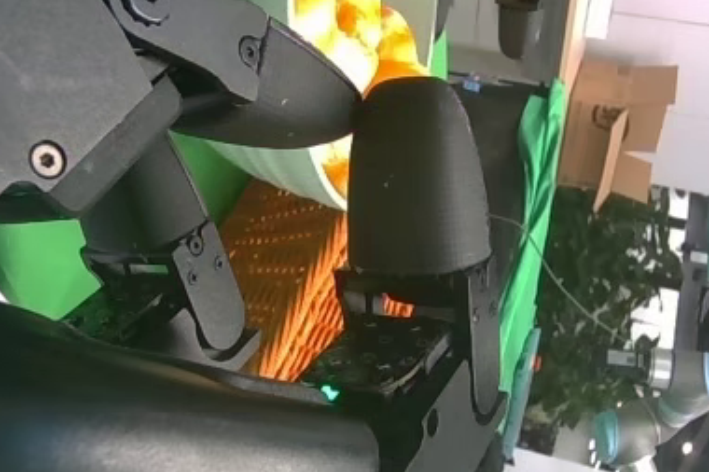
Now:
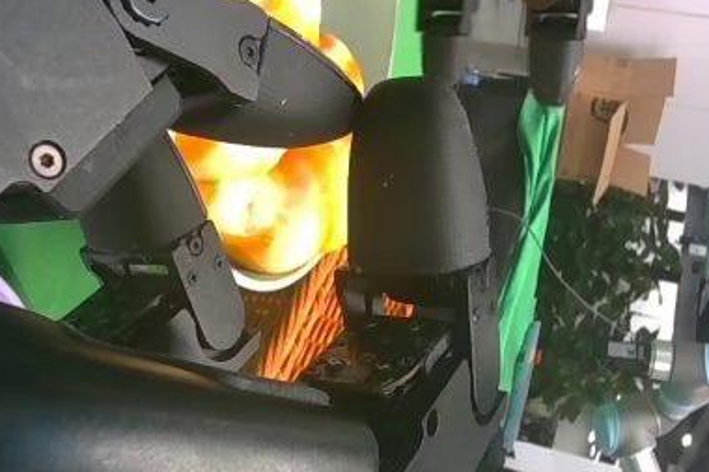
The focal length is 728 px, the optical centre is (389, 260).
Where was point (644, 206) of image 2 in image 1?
[645, 213]
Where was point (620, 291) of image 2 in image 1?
[621, 299]
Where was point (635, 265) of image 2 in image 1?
[636, 273]
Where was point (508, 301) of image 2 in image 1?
[508, 307]
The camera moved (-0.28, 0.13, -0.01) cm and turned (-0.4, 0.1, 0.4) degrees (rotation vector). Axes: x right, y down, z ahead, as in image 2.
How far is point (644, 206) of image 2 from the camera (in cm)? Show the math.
In image 1: (645, 213)
Lens distortion: small
Corrected for the turn = (645, 213) rotated by (0.4, -0.1, -0.4) degrees = (643, 206)
Parallax in x = 643 - 644 = -1 px, too small to triangulate
Depth by eye ≈ 441.5 cm
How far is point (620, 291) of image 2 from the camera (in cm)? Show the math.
In image 1: (621, 299)
Lens distortion: small
Corrected for the turn = (621, 299) rotated by (0.4, -0.1, -0.4) degrees = (620, 292)
Parallax in y = 292 - 291 = 1 px, too small to triangulate
Depth by eye ≈ 437.3 cm
